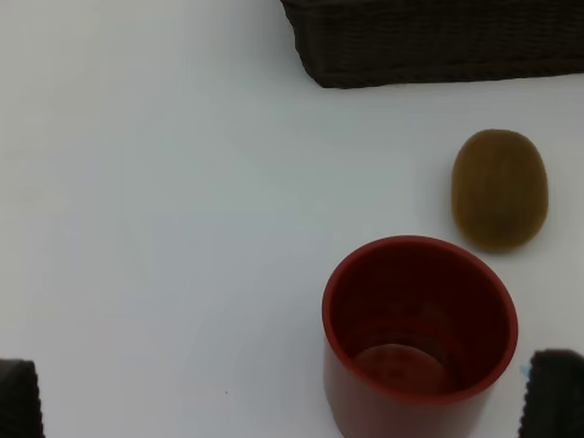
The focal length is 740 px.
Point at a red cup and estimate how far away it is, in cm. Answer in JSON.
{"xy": [420, 346], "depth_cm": 39.8}
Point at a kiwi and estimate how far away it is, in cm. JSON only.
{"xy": [498, 187], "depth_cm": 43.9}
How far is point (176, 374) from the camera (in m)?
0.409
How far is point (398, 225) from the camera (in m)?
0.471
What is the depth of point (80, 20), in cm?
61.7
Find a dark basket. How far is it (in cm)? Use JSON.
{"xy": [451, 22], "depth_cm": 48.8}
